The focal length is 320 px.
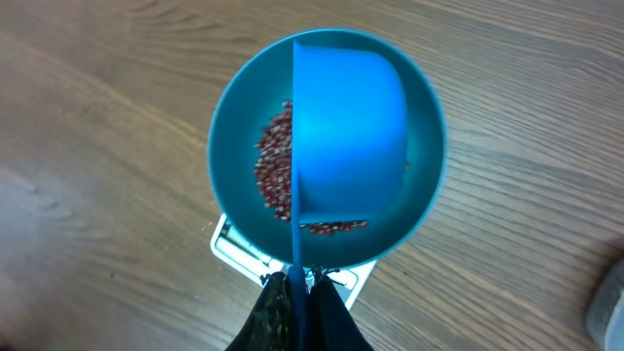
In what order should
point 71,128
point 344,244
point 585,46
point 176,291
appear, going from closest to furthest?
point 344,244, point 585,46, point 176,291, point 71,128

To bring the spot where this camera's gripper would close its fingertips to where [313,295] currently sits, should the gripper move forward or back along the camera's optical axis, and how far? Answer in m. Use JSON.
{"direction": "back", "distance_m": 0.017}

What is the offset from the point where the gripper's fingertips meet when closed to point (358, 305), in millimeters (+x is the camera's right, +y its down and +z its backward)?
(47, 91, -207)

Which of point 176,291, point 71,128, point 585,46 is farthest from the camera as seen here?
point 71,128

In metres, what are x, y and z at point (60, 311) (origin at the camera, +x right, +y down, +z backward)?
(-0.306, 0.170, -0.386)

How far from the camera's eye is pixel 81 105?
0.401m

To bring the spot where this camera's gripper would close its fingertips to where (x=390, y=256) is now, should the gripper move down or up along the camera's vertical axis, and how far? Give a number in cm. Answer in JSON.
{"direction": "down", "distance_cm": 4.3}

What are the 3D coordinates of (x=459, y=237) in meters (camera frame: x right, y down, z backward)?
(0.136, 0.057, -0.285)

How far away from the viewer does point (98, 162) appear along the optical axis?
1.272ft

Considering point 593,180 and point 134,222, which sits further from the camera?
point 134,222

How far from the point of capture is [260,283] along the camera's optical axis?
312mm

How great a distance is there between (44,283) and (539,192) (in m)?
0.562

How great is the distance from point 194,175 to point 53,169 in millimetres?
209

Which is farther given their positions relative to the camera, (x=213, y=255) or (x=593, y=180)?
(x=213, y=255)

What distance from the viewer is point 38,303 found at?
1.298 ft

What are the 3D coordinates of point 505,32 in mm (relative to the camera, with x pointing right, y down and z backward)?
(180, -130, -287)

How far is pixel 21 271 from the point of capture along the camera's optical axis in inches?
15.98

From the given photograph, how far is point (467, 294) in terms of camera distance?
280 millimetres

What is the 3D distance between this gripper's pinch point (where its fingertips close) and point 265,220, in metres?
0.169

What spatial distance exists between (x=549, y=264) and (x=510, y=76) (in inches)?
6.61

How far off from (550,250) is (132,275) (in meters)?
0.427

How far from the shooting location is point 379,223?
25.3cm

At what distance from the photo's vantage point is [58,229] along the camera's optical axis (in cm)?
39.6

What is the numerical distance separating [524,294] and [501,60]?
0.684 feet

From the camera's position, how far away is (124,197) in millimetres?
375

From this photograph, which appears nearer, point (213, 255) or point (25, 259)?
point (213, 255)

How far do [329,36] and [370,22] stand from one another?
11.7 cm
